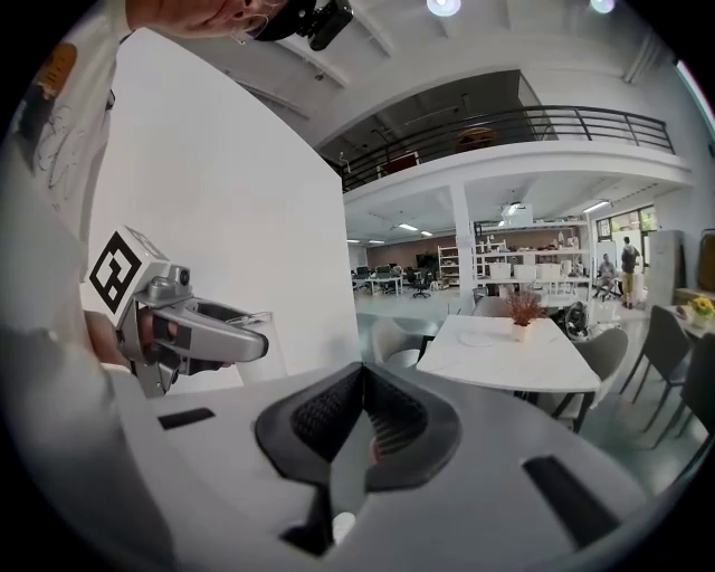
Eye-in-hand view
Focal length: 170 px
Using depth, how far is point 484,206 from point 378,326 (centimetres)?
About 413.1 cm apart.
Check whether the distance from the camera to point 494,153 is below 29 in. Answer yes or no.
no
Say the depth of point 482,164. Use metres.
Looks like 1.960 m.
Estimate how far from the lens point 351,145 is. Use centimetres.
Point 351,145 sits about 457.1 cm away.
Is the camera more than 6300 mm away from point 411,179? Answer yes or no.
no
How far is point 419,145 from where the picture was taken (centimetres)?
It's 274.7 cm away.
